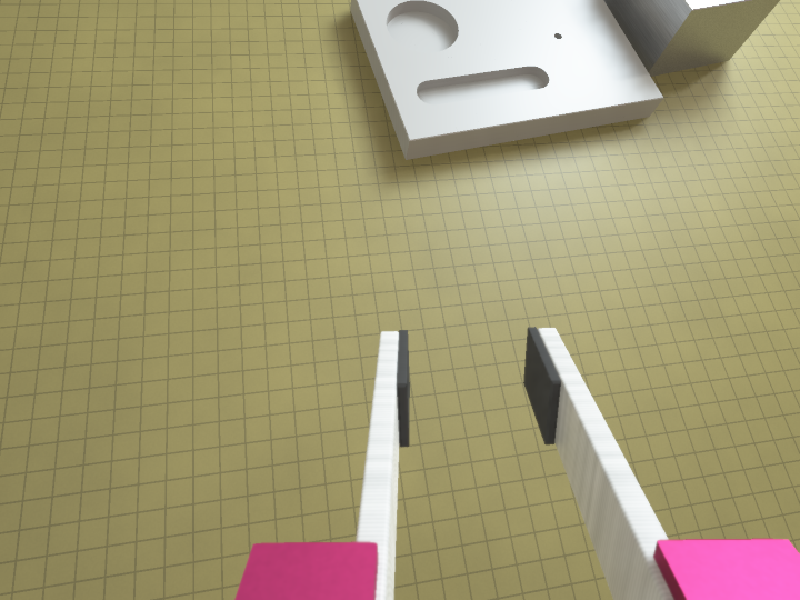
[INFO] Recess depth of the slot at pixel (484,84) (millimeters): 7 mm
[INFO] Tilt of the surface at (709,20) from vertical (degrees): 0 deg
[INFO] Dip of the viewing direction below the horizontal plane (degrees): 66 deg
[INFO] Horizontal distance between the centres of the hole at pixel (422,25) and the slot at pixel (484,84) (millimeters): 56 mm
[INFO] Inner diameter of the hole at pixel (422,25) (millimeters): 45 mm
